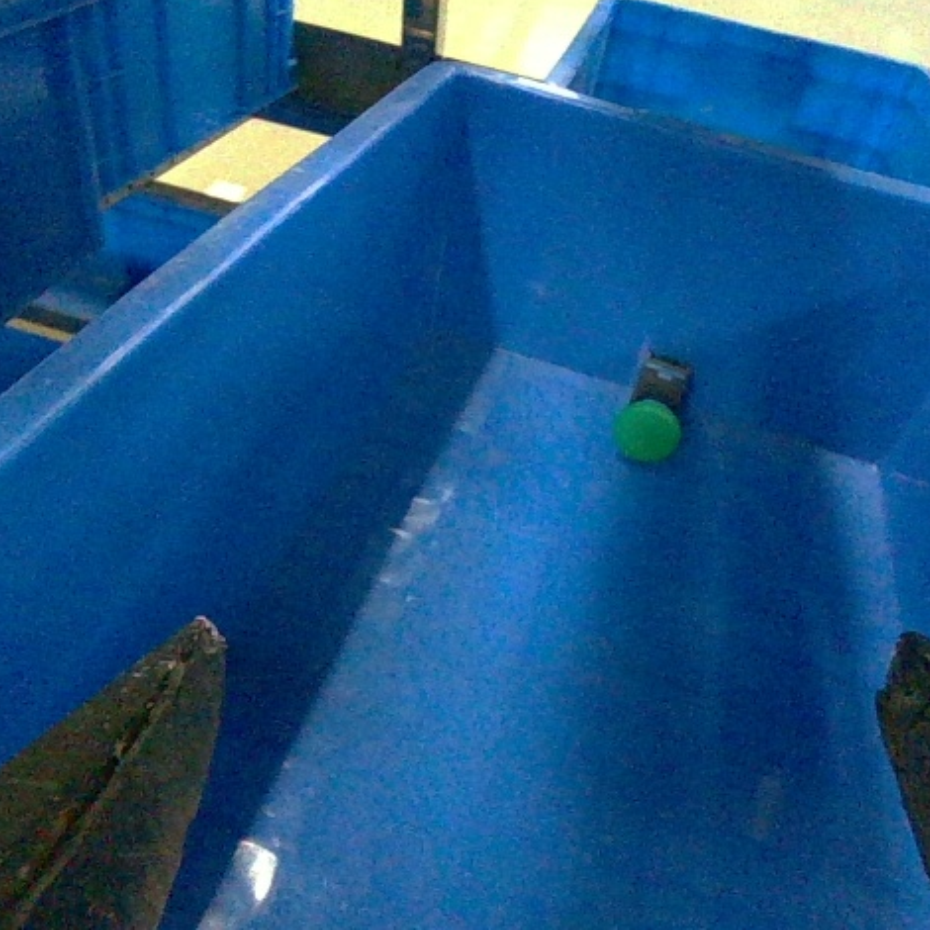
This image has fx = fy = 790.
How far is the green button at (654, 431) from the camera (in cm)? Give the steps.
Actual size ≈ 3.8 cm
Endpoints: (614, 431), (681, 431)
Size in the image = 681 − 614 = 67 px
Depth = focal length × actual size ÷ size in the image = 790 × 3.8 ÷ 67 = 44.8 cm
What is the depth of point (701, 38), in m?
0.77
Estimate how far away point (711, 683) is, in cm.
37.2
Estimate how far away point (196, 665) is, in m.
0.09
